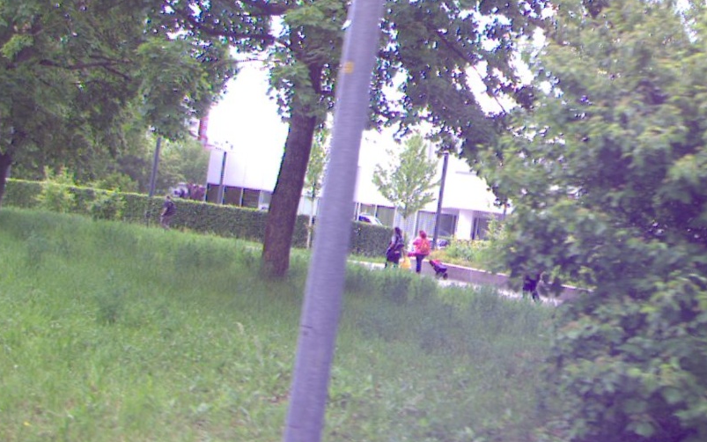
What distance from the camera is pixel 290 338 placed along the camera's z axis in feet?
28.7

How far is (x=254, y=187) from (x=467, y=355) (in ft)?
208

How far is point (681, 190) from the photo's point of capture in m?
4.81

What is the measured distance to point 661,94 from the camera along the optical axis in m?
5.66

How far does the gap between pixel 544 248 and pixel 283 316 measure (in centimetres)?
547

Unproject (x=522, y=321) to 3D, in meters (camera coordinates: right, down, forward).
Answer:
(2.51, 1.45, 12.71)

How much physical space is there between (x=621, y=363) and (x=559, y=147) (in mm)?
2025

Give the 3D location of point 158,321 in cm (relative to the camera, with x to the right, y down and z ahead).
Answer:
(-180, 94, 897)

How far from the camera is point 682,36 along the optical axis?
6.35 m

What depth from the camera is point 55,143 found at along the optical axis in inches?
1134

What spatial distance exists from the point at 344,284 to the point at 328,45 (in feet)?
23.6

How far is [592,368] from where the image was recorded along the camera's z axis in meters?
4.88

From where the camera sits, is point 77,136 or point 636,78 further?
point 77,136

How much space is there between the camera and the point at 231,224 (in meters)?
42.1

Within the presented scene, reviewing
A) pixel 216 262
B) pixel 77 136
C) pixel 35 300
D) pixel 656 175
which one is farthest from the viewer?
pixel 77 136

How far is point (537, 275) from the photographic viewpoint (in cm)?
604

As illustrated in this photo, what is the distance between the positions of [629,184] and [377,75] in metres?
2.55

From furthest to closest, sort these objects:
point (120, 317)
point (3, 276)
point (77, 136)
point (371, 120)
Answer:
point (77, 136), point (3, 276), point (120, 317), point (371, 120)

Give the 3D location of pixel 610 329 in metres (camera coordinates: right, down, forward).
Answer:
(1.63, 0.67, 5.34)

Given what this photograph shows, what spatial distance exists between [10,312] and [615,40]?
19.0 ft

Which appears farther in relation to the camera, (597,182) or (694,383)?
(597,182)

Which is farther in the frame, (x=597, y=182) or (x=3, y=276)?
(x=3, y=276)

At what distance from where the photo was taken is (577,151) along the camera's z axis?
5258 mm
